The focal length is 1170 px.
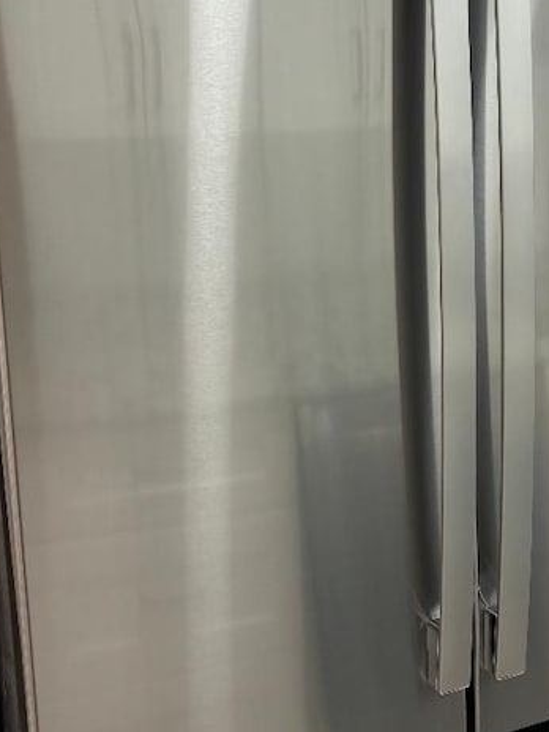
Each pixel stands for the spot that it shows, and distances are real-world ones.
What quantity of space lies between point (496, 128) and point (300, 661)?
552 mm

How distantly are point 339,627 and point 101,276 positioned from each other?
428 mm

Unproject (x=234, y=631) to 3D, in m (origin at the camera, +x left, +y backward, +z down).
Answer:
(0.04, -1.14, 0.25)

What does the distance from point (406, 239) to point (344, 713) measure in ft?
1.57

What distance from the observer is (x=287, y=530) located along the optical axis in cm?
113

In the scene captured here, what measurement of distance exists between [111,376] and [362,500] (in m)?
0.28

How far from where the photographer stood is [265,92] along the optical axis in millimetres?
1023

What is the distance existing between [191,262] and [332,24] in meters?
0.25

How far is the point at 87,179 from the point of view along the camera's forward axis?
3.26 ft

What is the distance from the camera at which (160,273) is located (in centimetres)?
103

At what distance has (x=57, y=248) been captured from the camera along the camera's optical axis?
1001 mm

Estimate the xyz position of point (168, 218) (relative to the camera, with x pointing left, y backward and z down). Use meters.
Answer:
(0.09, -1.02, -0.13)

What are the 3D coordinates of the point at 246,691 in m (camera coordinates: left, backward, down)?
(0.03, -1.16, 0.31)

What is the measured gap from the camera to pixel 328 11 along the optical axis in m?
1.03

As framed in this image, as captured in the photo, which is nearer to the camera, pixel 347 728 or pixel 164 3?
pixel 164 3

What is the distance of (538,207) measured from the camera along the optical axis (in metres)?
1.15

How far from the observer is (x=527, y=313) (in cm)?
114

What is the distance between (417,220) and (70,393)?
356 millimetres

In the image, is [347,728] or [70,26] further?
[347,728]

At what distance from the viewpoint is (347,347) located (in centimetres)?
111
